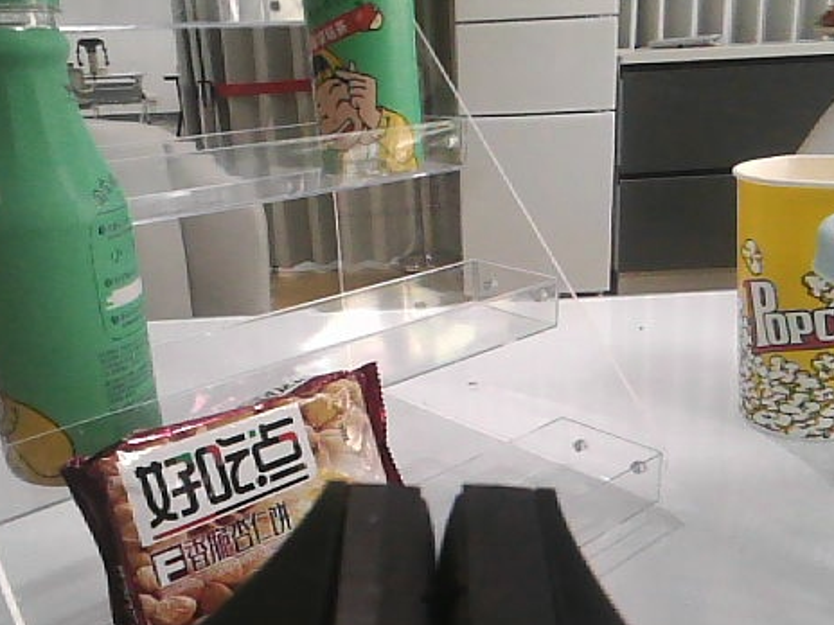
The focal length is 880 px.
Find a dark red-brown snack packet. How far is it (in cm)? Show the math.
Location: (191, 503)
Edges: (103, 556), (391, 459)
Apparent size = √((391 - 103)² + (556 - 459)²) = 304 px
Real size ≈ 13.2 cm
Depth = focal length × real size / apparent size = 880 × 13.2 / 304 = 38.2 cm
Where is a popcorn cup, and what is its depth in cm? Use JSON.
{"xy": [797, 320], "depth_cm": 57.6}
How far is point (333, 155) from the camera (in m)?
0.509
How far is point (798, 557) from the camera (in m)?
0.474
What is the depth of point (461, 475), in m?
0.584
